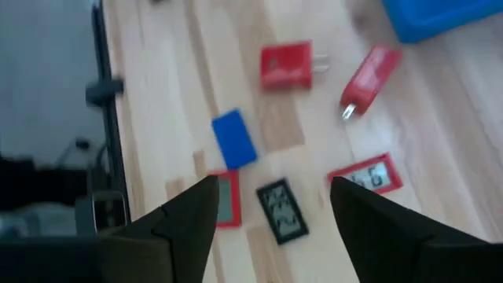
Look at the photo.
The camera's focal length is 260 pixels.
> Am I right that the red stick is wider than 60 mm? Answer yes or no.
No
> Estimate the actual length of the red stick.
77 mm
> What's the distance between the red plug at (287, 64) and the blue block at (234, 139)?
98 mm
